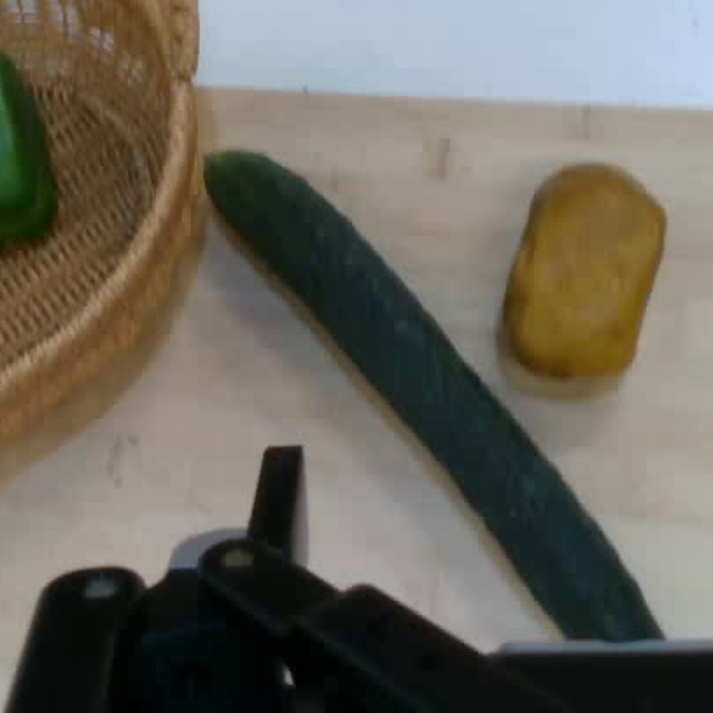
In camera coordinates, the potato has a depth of 41.2 centimetres.
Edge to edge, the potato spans 5.3 centimetres.
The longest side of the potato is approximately 9.2 centimetres.
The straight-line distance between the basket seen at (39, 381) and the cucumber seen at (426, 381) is 15.6 centimetres.
